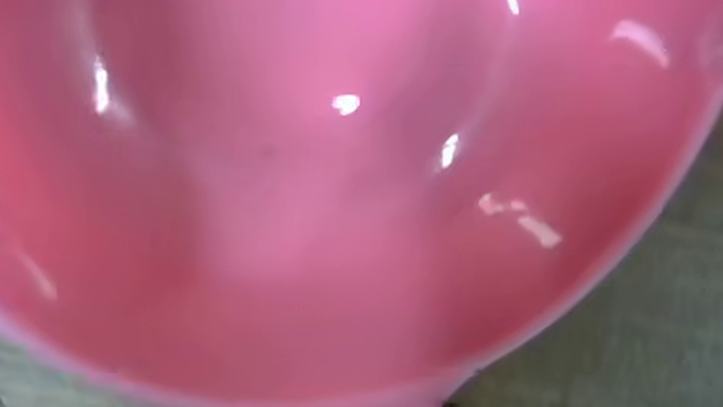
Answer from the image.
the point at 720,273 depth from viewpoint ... 9.6 cm.
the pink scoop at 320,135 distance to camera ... 8.4 cm.
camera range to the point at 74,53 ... 8.1 cm.
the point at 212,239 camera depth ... 8.5 cm.
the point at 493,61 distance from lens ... 8.5 cm.
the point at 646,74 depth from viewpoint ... 8.5 cm.
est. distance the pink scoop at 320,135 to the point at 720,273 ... 6.6 cm.
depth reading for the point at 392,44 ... 8.3 cm.
